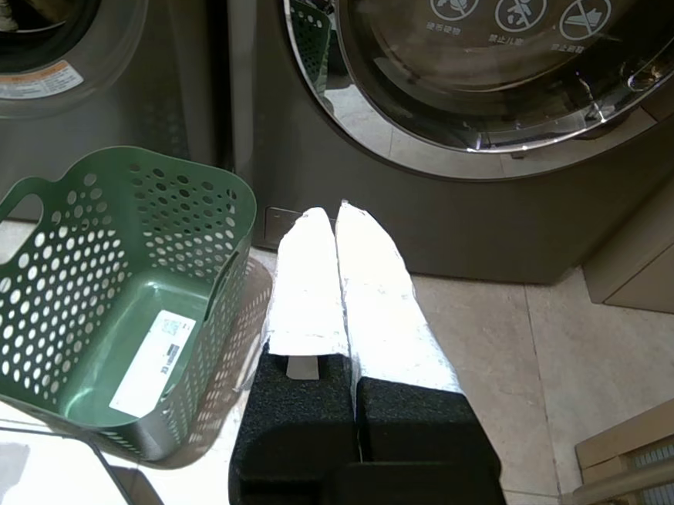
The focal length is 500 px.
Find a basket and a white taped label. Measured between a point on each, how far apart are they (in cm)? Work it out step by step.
Basket: pixel (89, 327), depth ≈ 85.6 cm
White taped label: pixel (144, 382), depth ≈ 85.9 cm
Difference across the image ≈ 13.3 cm
Depth difference = 85.9 - 85.6 = 0.3 cm
Total distance = sqrt(difference across the image^2 + depth difference^2) = sqrt(13.3^2 + 0.3^2) = 13.3 cm
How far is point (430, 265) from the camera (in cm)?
97.6
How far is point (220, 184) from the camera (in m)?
0.76
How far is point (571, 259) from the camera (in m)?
0.91
